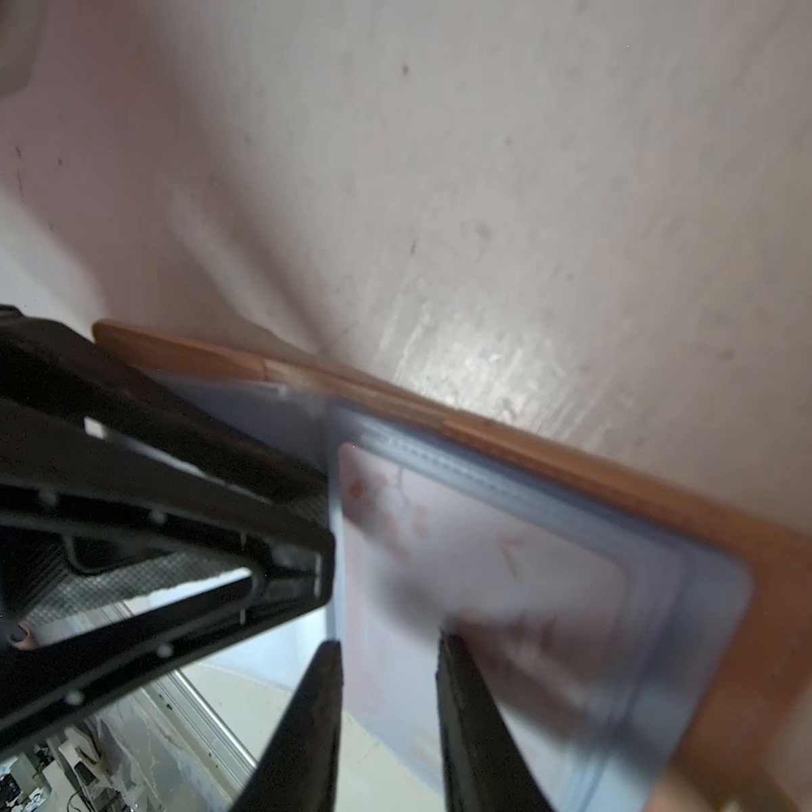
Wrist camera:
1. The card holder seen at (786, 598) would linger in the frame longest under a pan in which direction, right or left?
right
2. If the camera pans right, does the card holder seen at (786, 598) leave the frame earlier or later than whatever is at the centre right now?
later
